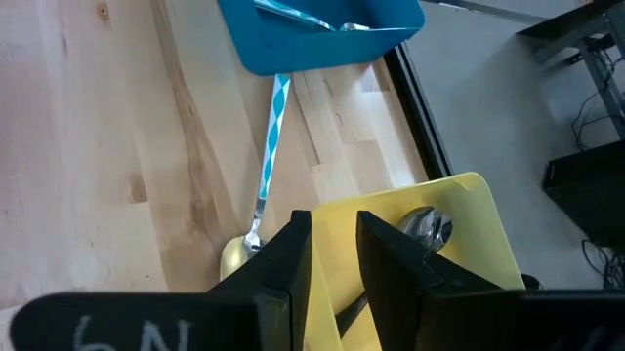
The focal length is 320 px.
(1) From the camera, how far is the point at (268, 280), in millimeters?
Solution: Somewhere near 62 mm.
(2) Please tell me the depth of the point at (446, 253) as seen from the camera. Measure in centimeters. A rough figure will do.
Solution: Looks like 31 cm.
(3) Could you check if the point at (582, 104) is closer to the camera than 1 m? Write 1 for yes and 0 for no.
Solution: 0
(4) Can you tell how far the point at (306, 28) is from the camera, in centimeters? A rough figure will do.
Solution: Roughly 33 cm.
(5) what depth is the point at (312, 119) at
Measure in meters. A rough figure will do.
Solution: 0.30 m.
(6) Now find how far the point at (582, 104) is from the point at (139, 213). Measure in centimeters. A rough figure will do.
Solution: Estimated: 326 cm.
